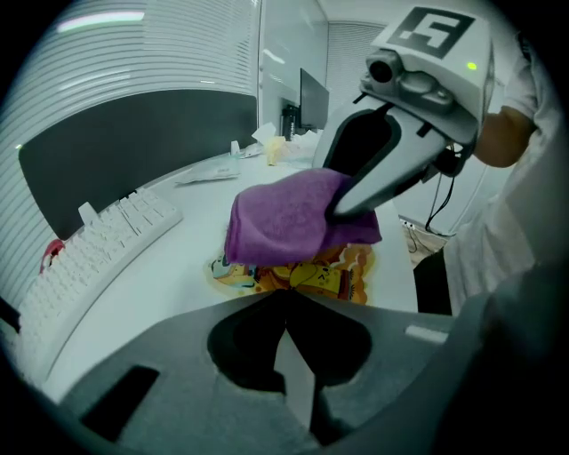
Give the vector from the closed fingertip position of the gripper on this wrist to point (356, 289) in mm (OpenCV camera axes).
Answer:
(64, 10, 6)

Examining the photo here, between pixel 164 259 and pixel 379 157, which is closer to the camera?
pixel 379 157

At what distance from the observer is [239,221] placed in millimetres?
90

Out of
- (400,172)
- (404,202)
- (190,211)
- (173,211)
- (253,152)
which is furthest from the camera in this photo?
(404,202)

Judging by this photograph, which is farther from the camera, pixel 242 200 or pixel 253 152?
pixel 253 152

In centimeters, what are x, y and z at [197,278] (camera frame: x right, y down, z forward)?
(-8.7, 5.4, 11.6)

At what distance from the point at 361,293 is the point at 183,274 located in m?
0.18

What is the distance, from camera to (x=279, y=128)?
73.2cm

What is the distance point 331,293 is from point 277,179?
0.888 feet

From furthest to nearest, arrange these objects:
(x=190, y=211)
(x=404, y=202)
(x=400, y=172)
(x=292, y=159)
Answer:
(x=404, y=202) > (x=292, y=159) > (x=190, y=211) > (x=400, y=172)

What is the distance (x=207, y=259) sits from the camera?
134mm

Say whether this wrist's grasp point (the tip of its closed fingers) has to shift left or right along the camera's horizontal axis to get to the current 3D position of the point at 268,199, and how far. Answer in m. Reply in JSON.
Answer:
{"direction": "left", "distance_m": 0.020}

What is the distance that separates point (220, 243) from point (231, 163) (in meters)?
0.31

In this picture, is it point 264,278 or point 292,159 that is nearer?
point 264,278

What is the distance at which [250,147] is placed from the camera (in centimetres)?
48.3

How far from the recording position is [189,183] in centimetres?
28.7

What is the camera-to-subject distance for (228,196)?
23.9 cm

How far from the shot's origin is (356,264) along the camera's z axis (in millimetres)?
138

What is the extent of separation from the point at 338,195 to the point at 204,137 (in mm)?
501

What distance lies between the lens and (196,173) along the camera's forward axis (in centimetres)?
31.0

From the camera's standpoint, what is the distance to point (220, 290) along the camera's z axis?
0.11 metres

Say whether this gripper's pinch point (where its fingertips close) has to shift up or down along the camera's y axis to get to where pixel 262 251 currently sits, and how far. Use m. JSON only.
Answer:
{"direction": "up", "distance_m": 0.035}

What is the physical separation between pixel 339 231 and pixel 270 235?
0.209 feet

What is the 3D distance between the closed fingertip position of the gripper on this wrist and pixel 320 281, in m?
0.03

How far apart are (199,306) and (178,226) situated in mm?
133

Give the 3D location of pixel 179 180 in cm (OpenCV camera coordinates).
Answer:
(-27.0, -11.5, 28.3)

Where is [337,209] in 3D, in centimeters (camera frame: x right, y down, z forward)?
(4.6, -1.4, 11.3)
